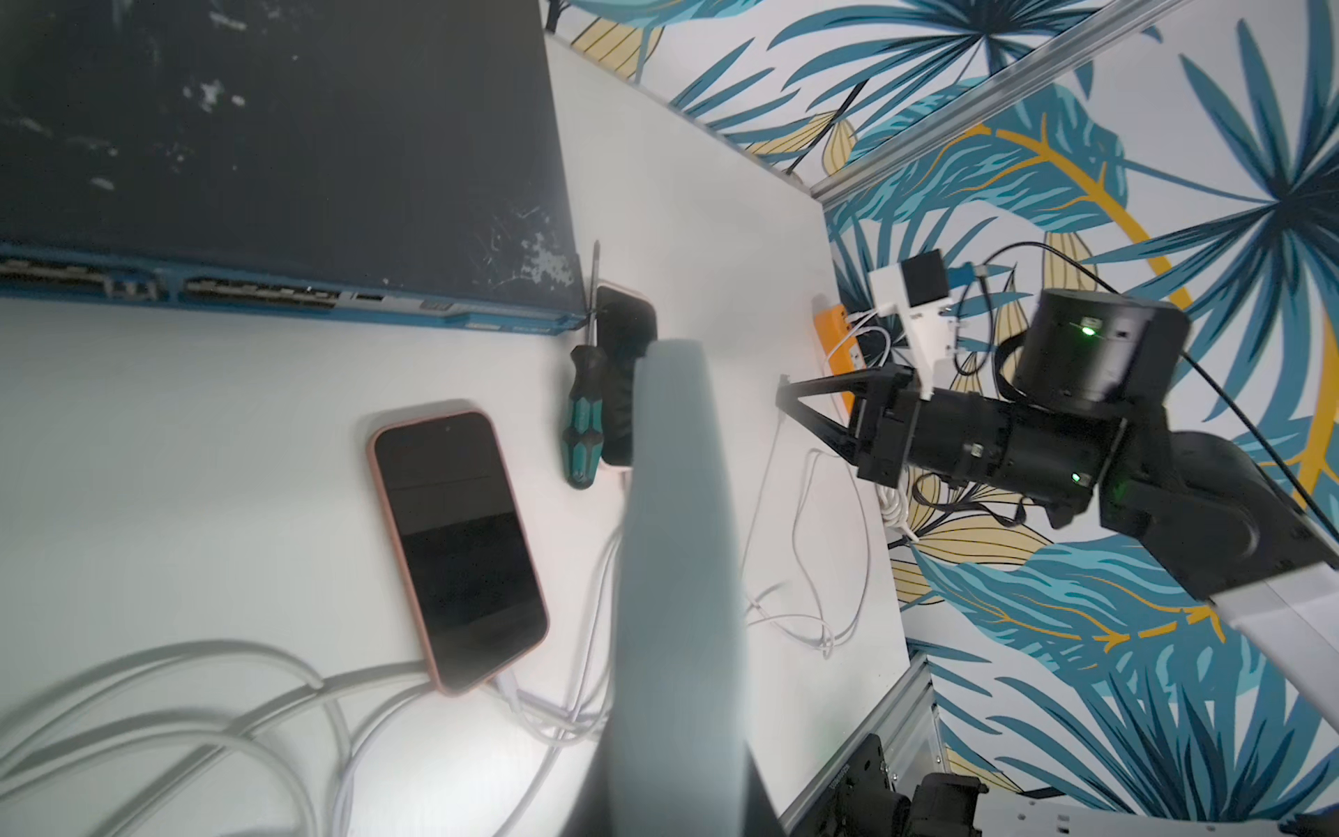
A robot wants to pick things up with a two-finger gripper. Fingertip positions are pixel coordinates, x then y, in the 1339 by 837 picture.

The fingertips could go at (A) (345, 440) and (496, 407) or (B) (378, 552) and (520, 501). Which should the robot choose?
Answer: B

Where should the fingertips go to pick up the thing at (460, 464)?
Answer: [[384, 580], [527, 519]]

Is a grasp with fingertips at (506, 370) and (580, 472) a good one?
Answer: No

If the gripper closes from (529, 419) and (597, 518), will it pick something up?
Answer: No

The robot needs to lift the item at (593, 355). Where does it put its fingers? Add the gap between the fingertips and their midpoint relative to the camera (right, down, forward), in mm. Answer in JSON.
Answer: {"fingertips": [[536, 413], [607, 425]], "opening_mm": 63, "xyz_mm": [-72, 3, 360]}

